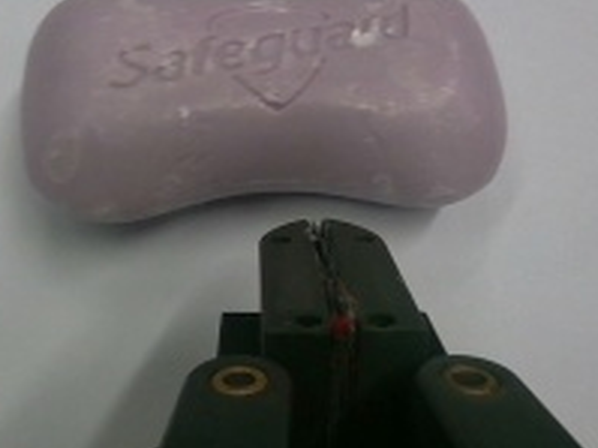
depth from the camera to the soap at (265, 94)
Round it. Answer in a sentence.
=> Relative to the camera, the soap at (265, 94) sits at a depth of 12 cm.
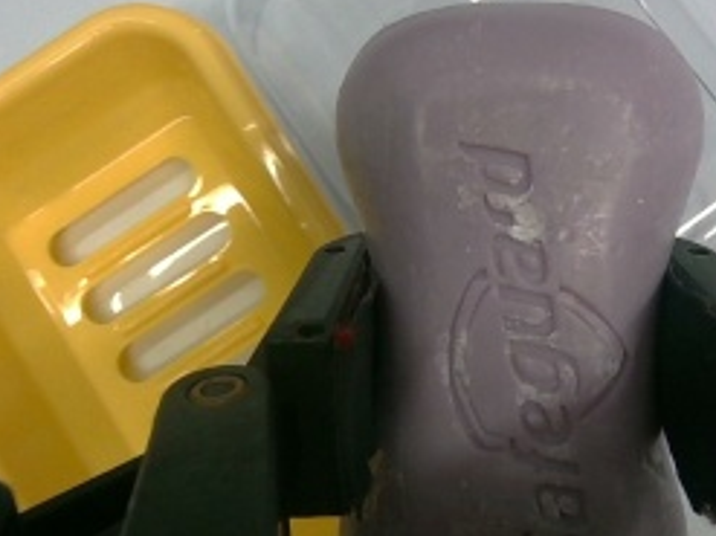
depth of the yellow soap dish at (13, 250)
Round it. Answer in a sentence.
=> Relative to the camera, the yellow soap dish at (13, 250) sits at a depth of 17 cm.
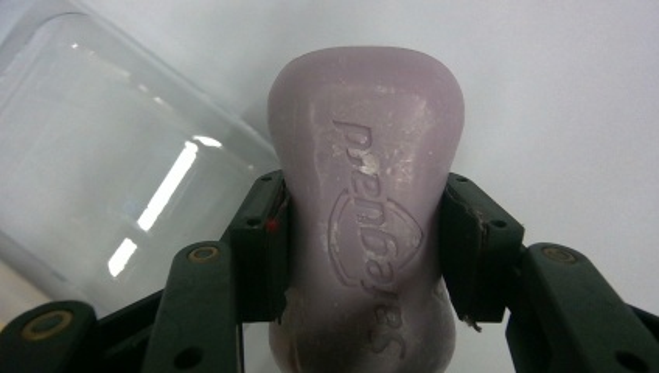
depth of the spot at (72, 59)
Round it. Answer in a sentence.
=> Relative to the camera, the spot at (72, 59) sits at a depth of 14 cm.
